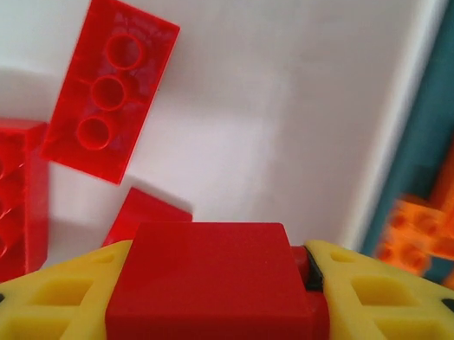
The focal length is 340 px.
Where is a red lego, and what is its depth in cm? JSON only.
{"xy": [124, 49], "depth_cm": 12.0}
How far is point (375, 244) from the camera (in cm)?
15.0
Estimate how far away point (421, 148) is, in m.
0.16
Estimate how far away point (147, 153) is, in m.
0.15
